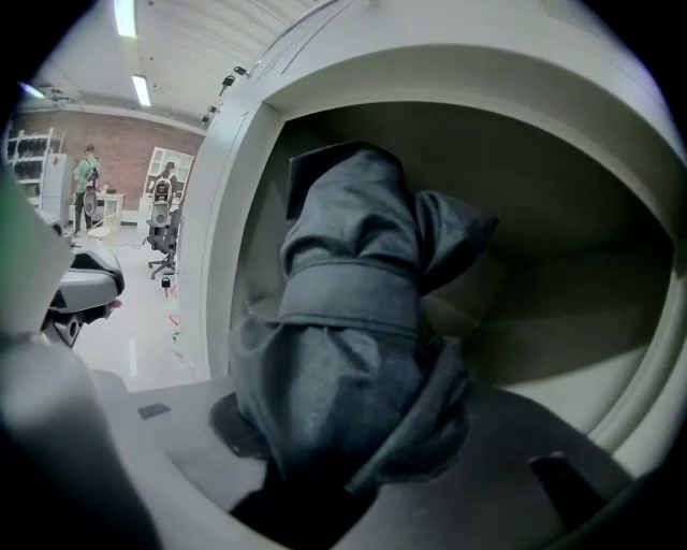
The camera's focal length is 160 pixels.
Prompt: Along the camera's depth axis, how much farther is point x=202, y=206 than point x=238, y=186? I need it in cm. Format: JSON
Response: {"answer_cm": 3.9}

Prompt: Depth order question: does point x=236, y=291 come after point x=269, y=183 going away from the camera? Format: JSON
Response: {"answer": true}

Prompt: What's the camera depth reading for point x=196, y=269? I need it in cm. Format: JSON
Response: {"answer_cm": 15.4}

Prompt: How far off is point x=194, y=298 from whoever took this picture? I need it in cm. Format: JSON
Response: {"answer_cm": 16.9}

Prompt: distance from camera to point x=198, y=240? I need it in cm. Format: JSON
Response: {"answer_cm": 15.2}

Prompt: how far point x=198, y=240 from point x=269, y=183
I need it in cm. Format: JSON
Response: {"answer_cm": 11.0}

